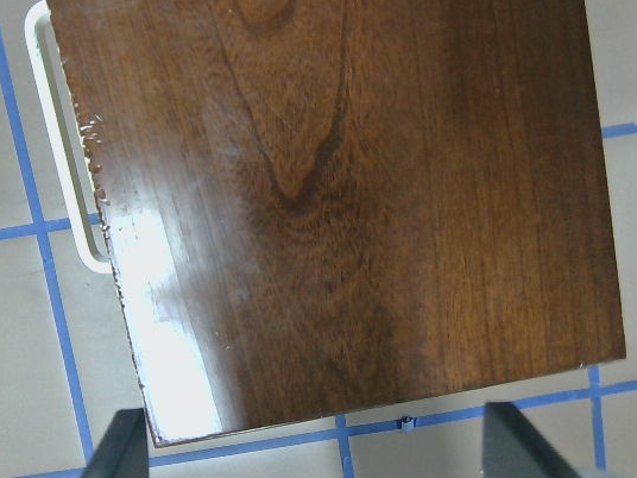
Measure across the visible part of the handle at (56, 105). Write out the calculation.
Physical span ≈ 16.2 cm
Endpoints: (32, 6), (96, 271)
Apparent span = √((96 - 32)² + (271 - 6)²) = 273 px
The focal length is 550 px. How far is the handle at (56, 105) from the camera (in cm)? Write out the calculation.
Depth = focal length × physical span / apparent span = 550 × 16.2 / 273 = 32.6 cm
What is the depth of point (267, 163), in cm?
28.0
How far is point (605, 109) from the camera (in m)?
0.486
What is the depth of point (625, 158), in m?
0.492
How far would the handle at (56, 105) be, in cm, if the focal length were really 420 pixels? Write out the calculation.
Depth = focal length × physical span / apparent span = 420 × 16.2 / 273 = 24.9 cm
